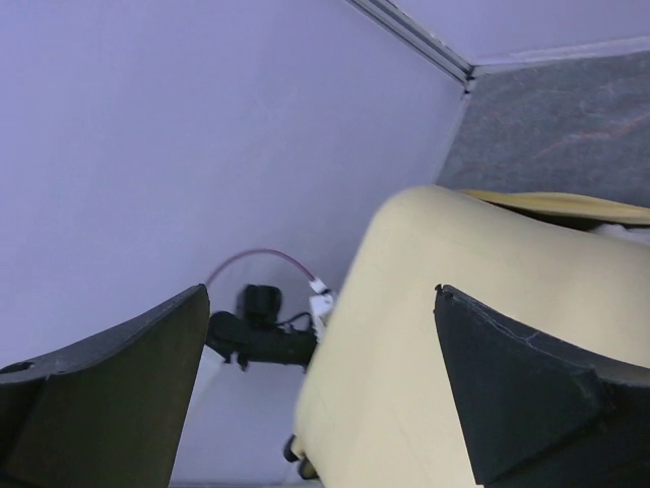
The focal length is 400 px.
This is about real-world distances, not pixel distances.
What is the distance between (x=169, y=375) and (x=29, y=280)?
65.1 cm

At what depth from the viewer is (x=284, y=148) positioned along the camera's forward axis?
72.5cm

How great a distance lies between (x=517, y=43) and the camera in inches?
25.89

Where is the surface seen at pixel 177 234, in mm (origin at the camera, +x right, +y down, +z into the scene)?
(-255, -19, 685)

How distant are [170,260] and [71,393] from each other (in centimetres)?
66.3

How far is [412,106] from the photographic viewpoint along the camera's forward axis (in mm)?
814

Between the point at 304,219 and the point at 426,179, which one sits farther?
the point at 426,179

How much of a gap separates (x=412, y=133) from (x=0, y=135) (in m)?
0.703

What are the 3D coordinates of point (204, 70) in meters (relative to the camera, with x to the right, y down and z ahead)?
(-0.195, -0.283, 0.639)

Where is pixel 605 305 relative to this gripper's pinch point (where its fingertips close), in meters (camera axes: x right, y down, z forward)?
(0.199, 0.026, 0.127)

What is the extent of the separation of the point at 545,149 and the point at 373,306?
1.226 feet

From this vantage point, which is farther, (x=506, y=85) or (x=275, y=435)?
(x=275, y=435)

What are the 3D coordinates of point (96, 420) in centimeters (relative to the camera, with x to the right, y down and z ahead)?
(-4.4, 3.4, 7.6)

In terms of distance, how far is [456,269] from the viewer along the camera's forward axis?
0.386 m

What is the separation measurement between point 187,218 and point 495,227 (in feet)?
1.657

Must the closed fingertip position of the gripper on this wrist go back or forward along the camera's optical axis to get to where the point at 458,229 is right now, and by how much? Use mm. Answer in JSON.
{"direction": "forward", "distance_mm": 257}

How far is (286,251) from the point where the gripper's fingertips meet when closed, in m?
0.632

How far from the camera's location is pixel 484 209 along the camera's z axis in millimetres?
404

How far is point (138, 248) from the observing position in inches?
26.20

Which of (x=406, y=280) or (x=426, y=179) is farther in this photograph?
(x=426, y=179)

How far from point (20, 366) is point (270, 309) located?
1.843 ft

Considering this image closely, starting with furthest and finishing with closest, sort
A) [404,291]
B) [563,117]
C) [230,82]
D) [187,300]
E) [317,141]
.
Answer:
[317,141], [230,82], [563,117], [404,291], [187,300]

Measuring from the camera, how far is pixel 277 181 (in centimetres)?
73.5

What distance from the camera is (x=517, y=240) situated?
1.166 ft

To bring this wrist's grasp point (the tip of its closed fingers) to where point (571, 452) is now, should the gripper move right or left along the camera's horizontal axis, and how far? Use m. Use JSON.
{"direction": "right", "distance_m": 0.044}

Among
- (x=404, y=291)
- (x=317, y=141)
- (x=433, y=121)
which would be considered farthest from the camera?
(x=433, y=121)

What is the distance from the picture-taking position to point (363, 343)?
1.515 ft
